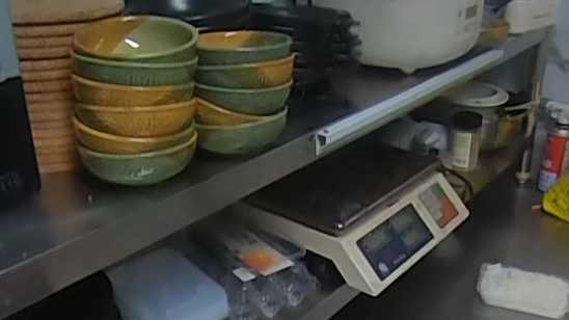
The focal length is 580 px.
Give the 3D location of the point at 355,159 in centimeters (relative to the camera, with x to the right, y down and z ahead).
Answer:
(12.1, -0.1, 99.5)

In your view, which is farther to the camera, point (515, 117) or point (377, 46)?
point (515, 117)

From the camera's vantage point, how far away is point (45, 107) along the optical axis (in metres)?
0.633

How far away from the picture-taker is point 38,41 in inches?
24.21

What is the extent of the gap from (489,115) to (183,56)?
37.05 inches

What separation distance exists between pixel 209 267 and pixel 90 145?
32.8cm

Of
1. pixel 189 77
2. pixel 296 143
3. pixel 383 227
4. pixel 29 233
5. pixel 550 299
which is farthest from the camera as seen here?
pixel 550 299

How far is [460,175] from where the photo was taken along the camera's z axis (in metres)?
1.271

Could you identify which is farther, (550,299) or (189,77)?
(550,299)

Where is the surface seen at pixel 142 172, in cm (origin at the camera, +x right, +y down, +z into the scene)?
(-14.6, 1.3, 60.1)

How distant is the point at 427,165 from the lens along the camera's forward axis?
1089 mm

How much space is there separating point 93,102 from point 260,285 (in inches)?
15.12

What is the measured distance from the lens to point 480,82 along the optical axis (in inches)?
54.36

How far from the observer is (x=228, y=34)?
0.737 meters

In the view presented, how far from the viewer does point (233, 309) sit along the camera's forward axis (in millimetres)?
811

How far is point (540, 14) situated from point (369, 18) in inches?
21.61

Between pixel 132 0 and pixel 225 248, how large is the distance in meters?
0.398

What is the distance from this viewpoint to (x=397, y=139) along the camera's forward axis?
1.313 meters

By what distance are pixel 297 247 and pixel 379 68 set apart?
0.343m

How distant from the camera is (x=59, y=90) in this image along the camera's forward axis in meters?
0.633

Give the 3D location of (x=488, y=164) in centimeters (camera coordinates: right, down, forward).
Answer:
(47.9, 1.1, 137.1)

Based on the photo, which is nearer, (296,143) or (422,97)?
(296,143)

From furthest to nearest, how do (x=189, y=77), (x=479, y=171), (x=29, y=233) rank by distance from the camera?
1. (x=479, y=171)
2. (x=189, y=77)
3. (x=29, y=233)
